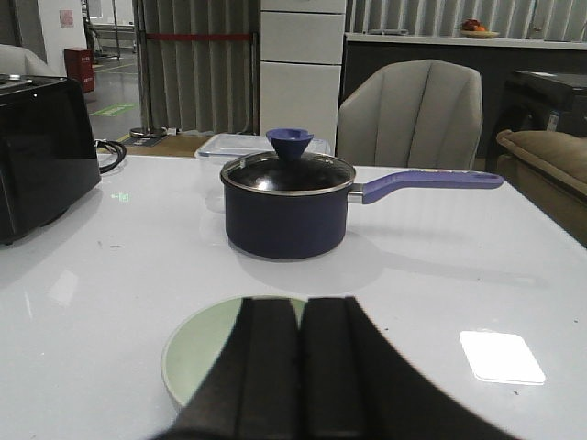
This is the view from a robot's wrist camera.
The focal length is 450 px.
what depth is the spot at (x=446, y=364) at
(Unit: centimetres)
roughly 38.9 centimetres
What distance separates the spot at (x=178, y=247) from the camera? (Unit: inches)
roughly 22.4 inches
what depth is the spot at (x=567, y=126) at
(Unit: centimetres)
roughly 171.1 centimetres
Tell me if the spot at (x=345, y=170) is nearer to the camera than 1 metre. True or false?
true
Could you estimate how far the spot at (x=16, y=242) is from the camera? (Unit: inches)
roughly 22.3 inches
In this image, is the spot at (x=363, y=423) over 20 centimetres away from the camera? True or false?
false
